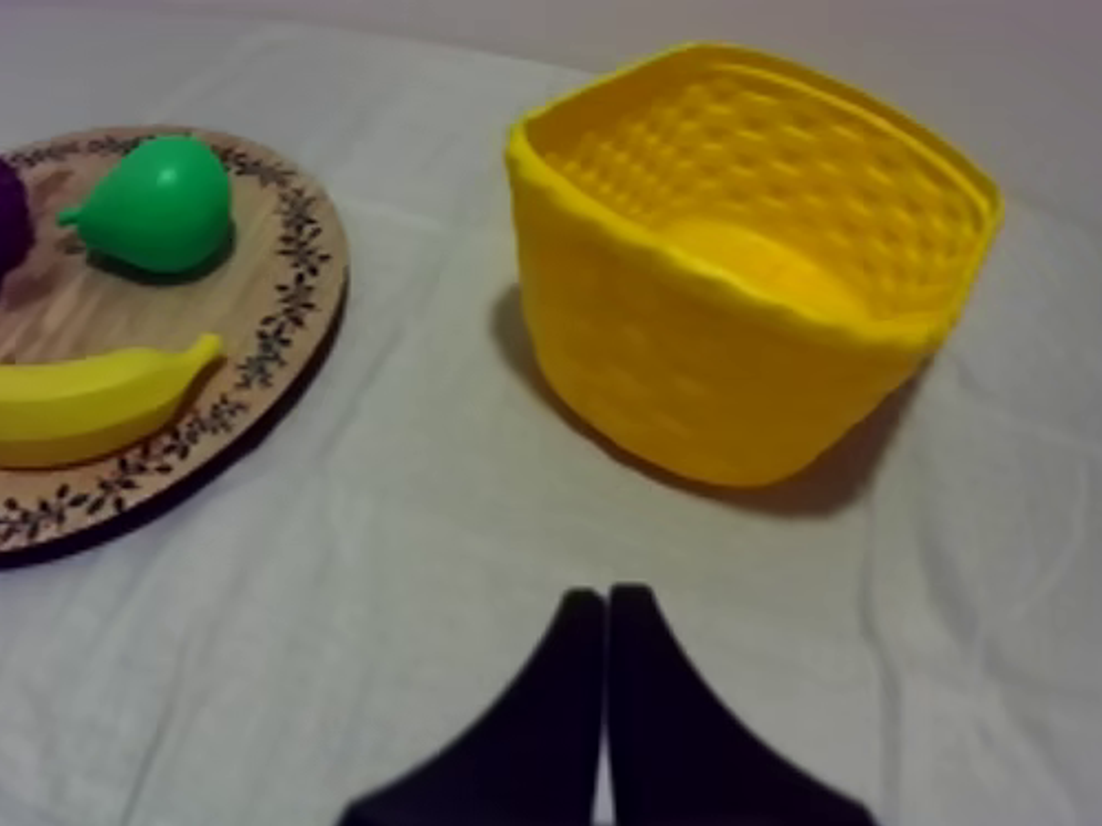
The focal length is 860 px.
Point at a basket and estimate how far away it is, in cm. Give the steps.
Position in the image: (716, 365)
Opposite edges: (507, 154), (922, 361)
Span in pixels = √((922 − 507)² + (361 − 154)²) = 464 px
Actual span ≈ 16.1 cm
Depth = focal length × actual span ÷ span in pixels = 860 × 16.1 ÷ 464 = 29.8 cm
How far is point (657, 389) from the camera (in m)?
0.309
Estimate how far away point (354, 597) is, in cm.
27.7
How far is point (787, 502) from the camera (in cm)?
35.0
